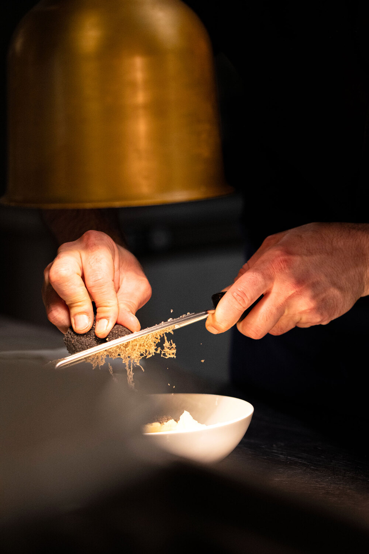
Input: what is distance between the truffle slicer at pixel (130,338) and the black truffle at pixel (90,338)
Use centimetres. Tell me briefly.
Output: About 7.0 cm, straight-line.
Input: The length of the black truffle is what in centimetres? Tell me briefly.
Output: Maybe 7.5 cm.
